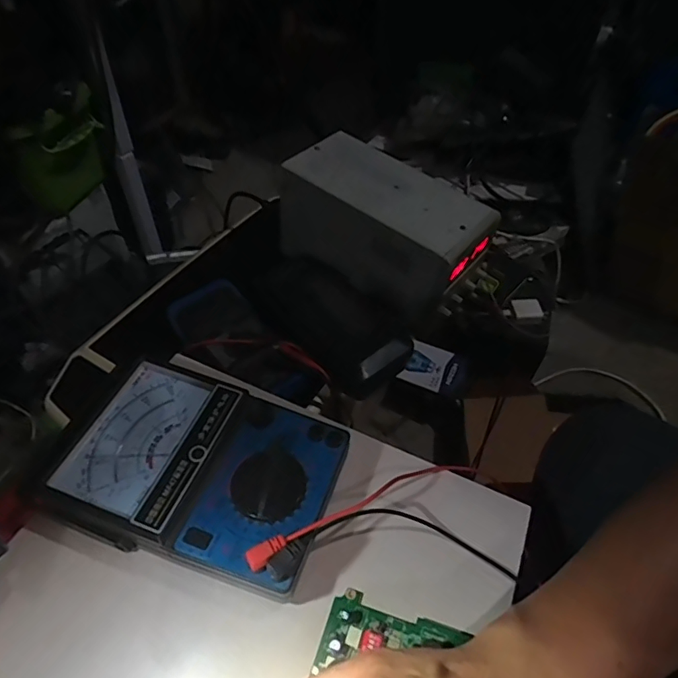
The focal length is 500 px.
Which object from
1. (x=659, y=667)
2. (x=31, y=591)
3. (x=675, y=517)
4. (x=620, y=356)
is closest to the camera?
(x=659, y=667)

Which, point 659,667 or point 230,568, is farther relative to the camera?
point 230,568

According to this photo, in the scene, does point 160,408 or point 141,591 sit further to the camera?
point 160,408

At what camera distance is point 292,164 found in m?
0.633

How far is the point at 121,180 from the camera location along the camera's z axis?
0.993m

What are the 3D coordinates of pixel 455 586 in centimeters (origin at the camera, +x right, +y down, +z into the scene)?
(7.3, 15.6, 31.5)

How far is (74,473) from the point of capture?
30.8 cm

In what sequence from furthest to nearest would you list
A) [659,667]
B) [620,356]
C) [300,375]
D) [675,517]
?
[620,356], [300,375], [675,517], [659,667]

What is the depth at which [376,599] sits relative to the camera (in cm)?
30.7

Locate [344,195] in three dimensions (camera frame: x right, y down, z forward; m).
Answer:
(0.007, -0.173, 0.605)

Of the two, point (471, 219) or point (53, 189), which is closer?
point (471, 219)

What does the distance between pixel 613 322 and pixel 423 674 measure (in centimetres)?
102.4

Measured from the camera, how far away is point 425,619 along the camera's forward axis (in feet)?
0.978

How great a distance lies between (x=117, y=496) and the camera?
302 millimetres

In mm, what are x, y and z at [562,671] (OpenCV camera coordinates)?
(97, 144, 216)

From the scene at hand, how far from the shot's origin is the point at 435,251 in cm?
55.9

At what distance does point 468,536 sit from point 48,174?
2.915 feet

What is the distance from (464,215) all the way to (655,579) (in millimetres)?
445

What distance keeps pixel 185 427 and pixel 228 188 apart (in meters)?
1.130

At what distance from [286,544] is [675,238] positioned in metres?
1.005

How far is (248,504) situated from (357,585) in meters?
0.085

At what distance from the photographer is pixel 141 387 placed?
1.156 feet

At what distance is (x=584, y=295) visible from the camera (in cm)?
109.8
